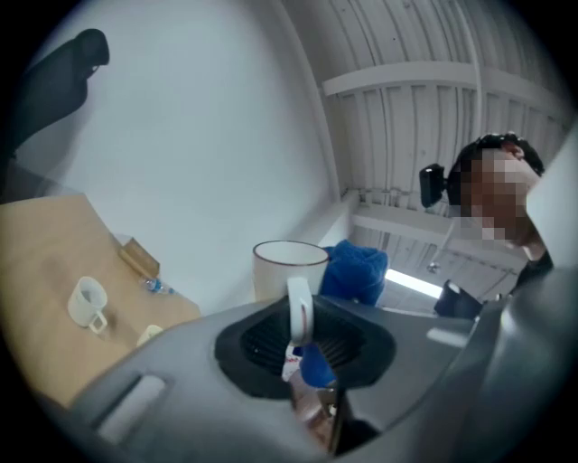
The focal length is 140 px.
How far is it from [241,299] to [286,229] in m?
0.78

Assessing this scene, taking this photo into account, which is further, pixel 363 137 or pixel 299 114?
pixel 363 137

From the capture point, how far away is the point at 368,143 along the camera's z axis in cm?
130.0

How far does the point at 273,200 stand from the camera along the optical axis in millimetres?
1109

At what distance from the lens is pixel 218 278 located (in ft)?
2.98

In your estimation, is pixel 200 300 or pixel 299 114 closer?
pixel 200 300

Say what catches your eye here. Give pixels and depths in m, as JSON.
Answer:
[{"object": "white ceramic mug", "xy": [280, 270], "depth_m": 0.105}]

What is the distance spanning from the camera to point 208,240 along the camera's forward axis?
81.3 centimetres

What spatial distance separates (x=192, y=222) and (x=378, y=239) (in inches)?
100.71

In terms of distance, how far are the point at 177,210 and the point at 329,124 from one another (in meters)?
1.47

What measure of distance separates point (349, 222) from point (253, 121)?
1.62m

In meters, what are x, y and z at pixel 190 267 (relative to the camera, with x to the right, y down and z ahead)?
(-0.678, 0.242, 0.753)

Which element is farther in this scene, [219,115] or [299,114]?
[299,114]

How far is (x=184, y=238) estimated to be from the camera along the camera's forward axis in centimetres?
70.3

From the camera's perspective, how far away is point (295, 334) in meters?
0.09

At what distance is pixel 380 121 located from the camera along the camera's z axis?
3.441 feet

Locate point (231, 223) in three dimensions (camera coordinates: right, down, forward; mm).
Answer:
(-434, -46, 906)

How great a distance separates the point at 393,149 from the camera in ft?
3.84
